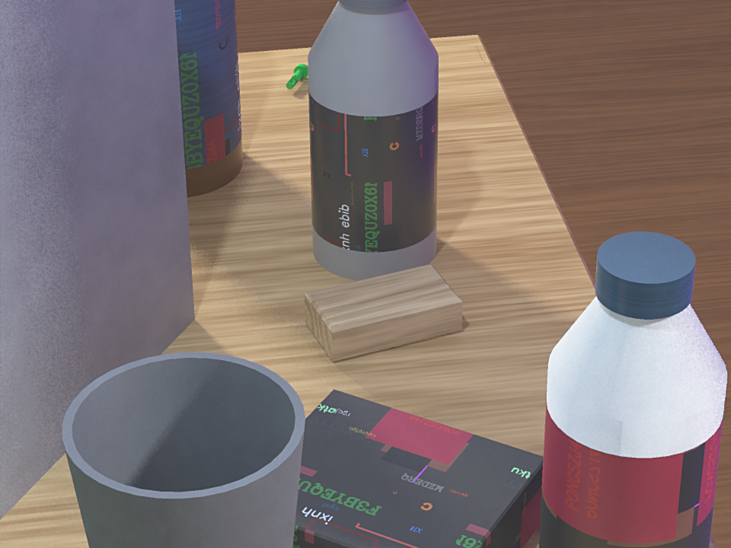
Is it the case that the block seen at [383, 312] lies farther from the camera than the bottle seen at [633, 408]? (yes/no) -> Yes
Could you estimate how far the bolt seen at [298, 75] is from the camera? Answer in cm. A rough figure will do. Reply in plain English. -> The estimated depth of the bolt seen at [298, 75] from the camera is 101 cm.
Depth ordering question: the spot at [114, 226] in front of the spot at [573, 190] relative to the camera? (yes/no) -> Yes
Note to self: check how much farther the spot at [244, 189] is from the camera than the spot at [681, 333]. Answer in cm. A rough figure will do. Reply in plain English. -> Depth-wise, the spot at [244, 189] exceeds the spot at [681, 333] by 31 cm.
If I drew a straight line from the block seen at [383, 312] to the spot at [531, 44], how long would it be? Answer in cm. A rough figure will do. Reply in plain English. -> The vector from the block seen at [383, 312] to the spot at [531, 44] has a length of 169 cm.
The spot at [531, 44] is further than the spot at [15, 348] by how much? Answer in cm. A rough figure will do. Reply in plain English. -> Taking the spot at [15, 348] as the reference, the spot at [531, 44] is farther away by 175 cm.
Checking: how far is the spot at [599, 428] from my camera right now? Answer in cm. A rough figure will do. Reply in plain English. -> From the lens, the spot at [599, 428] is about 62 cm away.
